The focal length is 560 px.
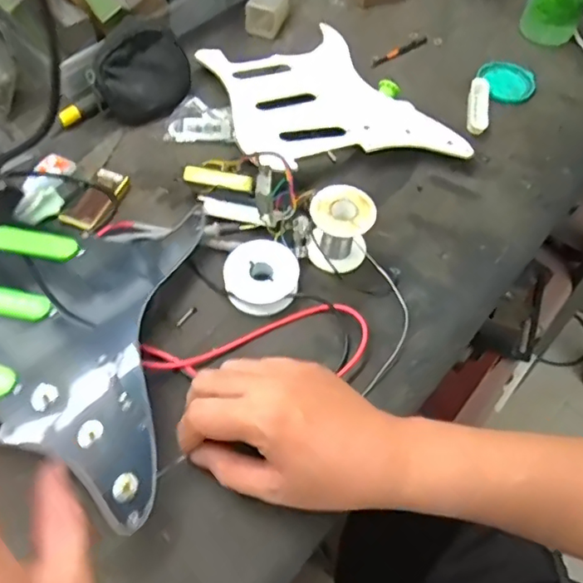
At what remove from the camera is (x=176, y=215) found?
53.3 cm

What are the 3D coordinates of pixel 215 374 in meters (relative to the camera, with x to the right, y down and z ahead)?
(-0.052, 0.057, 0.384)

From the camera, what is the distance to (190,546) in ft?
1.245

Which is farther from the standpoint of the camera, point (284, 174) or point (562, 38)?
point (562, 38)

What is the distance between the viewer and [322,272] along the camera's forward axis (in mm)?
497

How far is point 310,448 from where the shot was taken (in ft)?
1.139

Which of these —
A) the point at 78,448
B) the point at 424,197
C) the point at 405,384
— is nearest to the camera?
the point at 78,448

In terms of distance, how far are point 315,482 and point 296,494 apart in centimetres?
1.6

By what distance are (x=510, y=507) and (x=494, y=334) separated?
1.674ft

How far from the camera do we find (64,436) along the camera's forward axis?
1.199 feet

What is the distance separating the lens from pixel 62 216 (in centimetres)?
50.5

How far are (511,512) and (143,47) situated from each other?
20.79 inches

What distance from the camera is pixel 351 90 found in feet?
1.964

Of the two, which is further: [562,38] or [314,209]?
[562,38]

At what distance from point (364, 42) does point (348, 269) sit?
12.96 inches

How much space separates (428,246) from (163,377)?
26.5cm

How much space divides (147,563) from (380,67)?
55.0cm

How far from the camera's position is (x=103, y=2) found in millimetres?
557

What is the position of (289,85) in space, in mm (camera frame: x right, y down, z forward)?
(-2, -220, 600)

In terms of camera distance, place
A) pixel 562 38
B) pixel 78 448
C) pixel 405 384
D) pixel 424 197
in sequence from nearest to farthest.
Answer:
pixel 78 448
pixel 405 384
pixel 424 197
pixel 562 38

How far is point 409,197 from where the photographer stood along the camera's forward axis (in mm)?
547

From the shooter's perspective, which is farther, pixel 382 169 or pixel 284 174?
pixel 382 169

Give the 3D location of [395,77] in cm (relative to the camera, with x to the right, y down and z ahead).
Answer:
(12.0, -24.6, 64.5)
